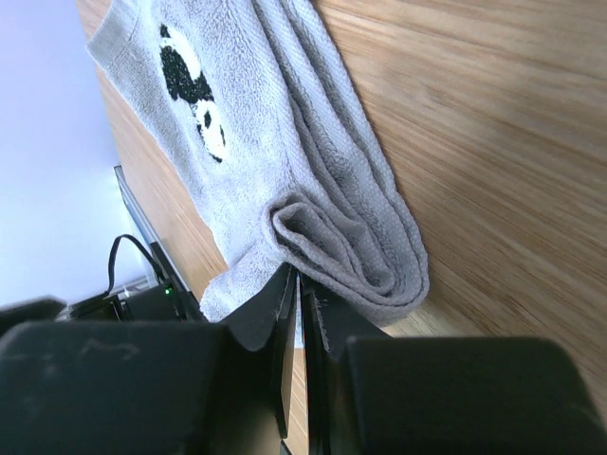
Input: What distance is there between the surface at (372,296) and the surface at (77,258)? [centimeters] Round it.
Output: around 76cm
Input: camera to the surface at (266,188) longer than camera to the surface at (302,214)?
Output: yes
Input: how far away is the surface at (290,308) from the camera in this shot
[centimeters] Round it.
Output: around 11cm
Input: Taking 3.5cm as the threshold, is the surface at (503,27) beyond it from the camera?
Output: yes
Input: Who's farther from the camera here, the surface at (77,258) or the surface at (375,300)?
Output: the surface at (77,258)
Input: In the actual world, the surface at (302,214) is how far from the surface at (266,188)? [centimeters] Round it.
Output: around 3cm
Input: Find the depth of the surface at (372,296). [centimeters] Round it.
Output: around 11cm
